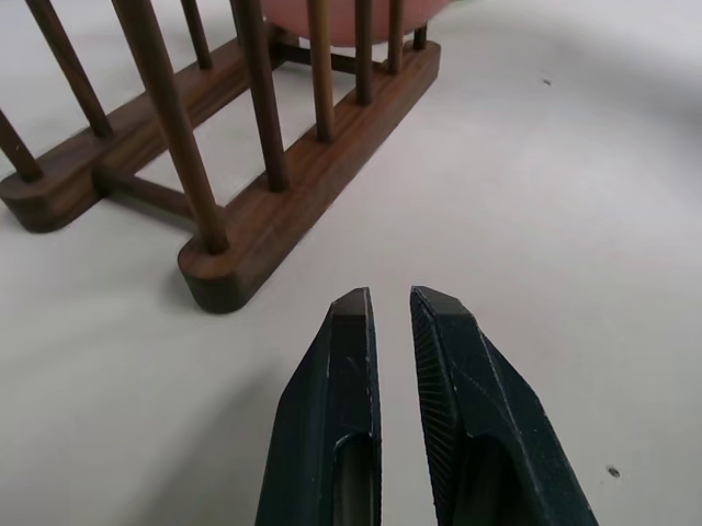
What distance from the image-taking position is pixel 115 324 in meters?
0.155

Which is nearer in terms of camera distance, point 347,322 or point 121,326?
point 347,322

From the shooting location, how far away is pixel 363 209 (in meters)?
0.201

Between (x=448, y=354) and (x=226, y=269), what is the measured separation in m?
0.097

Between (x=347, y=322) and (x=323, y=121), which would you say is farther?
(x=323, y=121)

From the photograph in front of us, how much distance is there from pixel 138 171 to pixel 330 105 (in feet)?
0.352

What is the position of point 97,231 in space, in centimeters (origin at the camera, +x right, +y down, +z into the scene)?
(-11.2, -1.5, 19.0)

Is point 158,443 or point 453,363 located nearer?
point 453,363

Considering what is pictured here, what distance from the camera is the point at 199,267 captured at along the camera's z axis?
0.148 meters

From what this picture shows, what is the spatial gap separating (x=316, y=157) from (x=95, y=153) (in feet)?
0.341

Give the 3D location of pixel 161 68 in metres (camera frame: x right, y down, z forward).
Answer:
(-0.050, -0.052, 0.114)

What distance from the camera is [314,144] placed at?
19.9 cm

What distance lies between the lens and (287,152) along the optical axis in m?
0.194

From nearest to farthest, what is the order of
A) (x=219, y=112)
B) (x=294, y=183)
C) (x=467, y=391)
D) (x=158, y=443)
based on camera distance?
(x=467, y=391)
(x=158, y=443)
(x=294, y=183)
(x=219, y=112)

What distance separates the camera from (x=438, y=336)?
0.074 m

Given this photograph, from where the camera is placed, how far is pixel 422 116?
0.255m

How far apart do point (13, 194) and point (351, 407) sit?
0.629 ft

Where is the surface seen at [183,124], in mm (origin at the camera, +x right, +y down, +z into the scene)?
(-49, -41, 126)

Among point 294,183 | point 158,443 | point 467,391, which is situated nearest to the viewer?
point 467,391

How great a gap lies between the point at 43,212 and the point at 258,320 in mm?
111

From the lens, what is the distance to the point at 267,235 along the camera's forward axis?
0.529 feet

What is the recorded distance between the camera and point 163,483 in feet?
0.381

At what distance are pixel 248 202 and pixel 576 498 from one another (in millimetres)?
147
